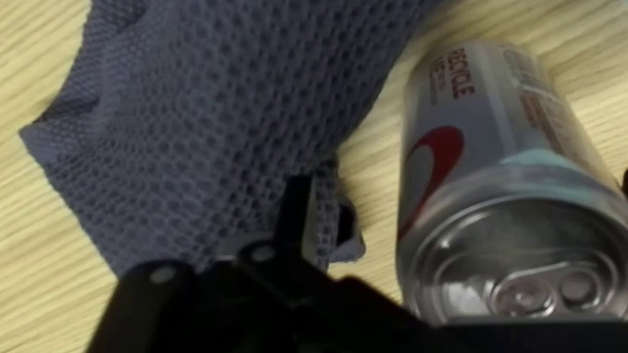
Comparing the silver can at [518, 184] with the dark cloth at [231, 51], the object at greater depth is the dark cloth.
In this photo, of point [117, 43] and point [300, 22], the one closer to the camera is point [300, 22].
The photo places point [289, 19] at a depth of 15.2 cm.
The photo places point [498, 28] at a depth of 19.5 cm.
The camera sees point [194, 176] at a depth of 16.2 cm.
